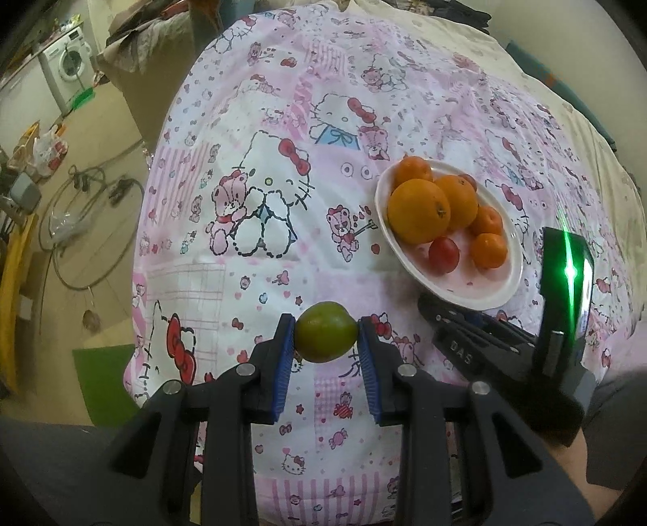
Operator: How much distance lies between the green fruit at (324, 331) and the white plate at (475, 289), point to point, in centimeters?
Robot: 19.5 cm
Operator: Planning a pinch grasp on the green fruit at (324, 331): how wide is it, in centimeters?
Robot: 3.2 cm
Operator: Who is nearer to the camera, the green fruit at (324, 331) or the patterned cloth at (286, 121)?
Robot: the green fruit
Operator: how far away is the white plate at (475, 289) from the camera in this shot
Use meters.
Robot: 0.227 m
